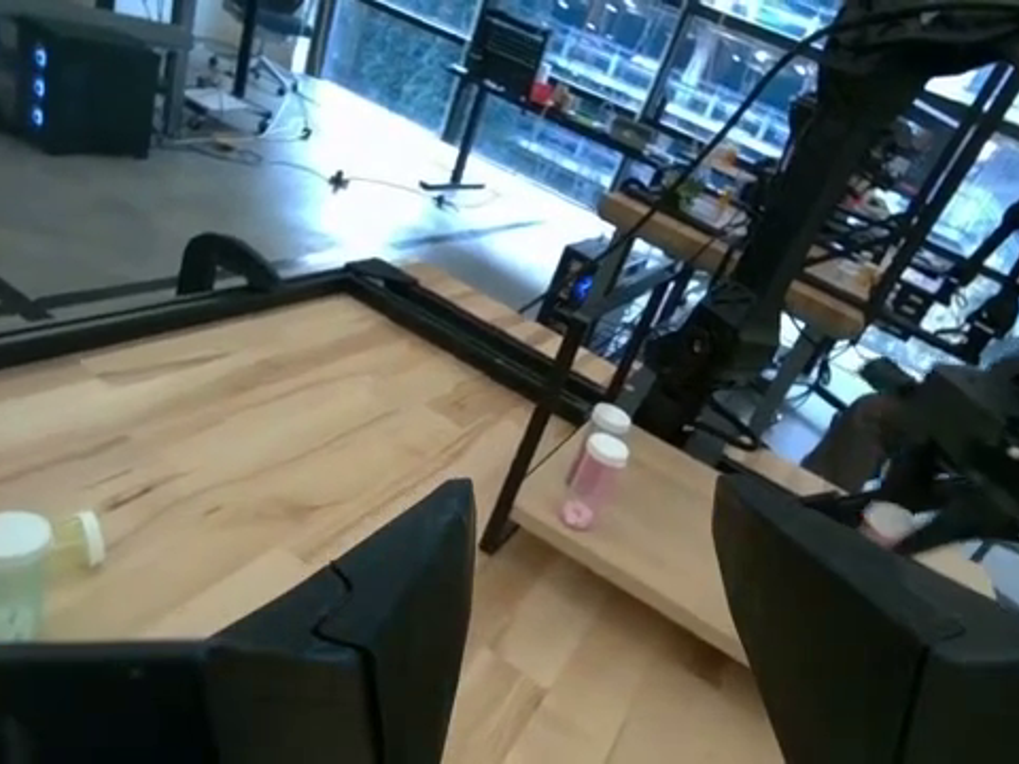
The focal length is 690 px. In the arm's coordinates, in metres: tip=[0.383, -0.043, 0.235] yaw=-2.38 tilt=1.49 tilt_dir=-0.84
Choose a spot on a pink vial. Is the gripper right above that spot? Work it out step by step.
Pink vial: pixel (601, 463)
Going straight down, the gripper lands: below the image
Gap right in the image ≈ 0.090 m
Gap up in the image ≈ 0.273 m
Image right, in the arm's axes = (cos(yaw), sin(yaw)) = (cos(-2.38), sin(-2.38)) = (-0.724, -0.690)
Image up, in the arm's axes = (-sin(yaw), cos(yaw)) = (0.690, -0.724)
Move = gap right * image right + gap up * image up = 0.090 * (-0.724, -0.690) + 0.273 * (0.690, -0.724) = (0.123, -0.260) m
New position = tip + move = (0.383, -0.043) + (0.123, -0.260) = (0.506, -0.303) m
Distance to move = sqrt(0.123^2 + (-0.260)^2) = 0.288 m
Lined up (within 0.02 m)? 0.288 >= 0.02, so no
